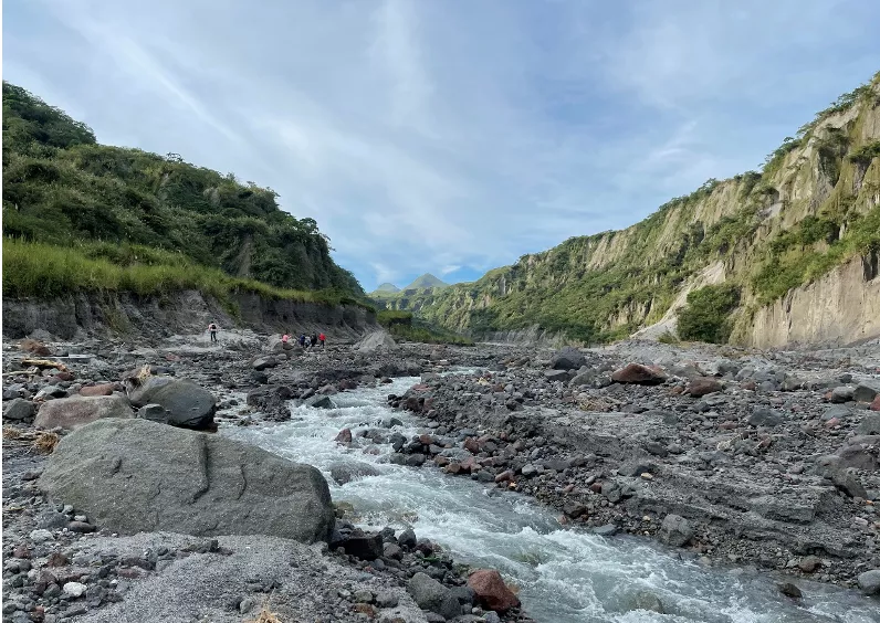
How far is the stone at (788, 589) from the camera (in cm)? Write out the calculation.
Opposite edges: (777, 585), (802, 594)
True size ≈ 32.1 cm
Size in pixels = sqrt((802 - 777)^2 + (594 - 585)^2) = 27 px
Focal length ≈ 510 px
Depth = focal length * true size / size in pixels = 510 * 32.1 / 27 = 606.3 cm
